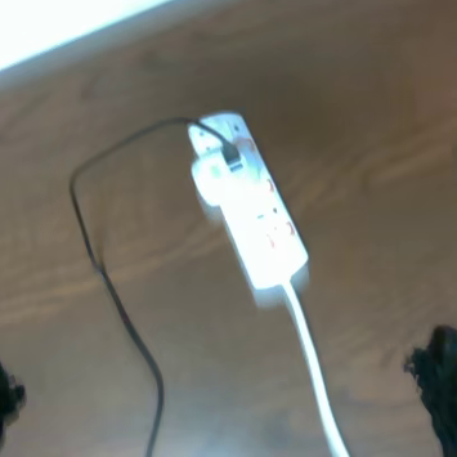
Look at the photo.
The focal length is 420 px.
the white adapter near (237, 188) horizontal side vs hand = Right.
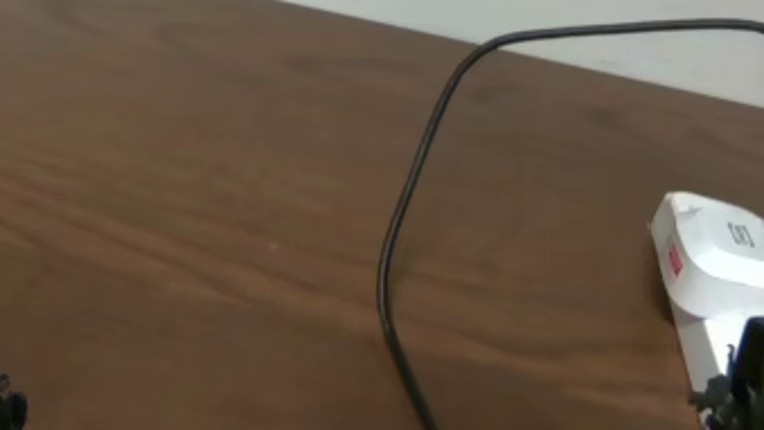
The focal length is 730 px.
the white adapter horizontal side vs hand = Right.
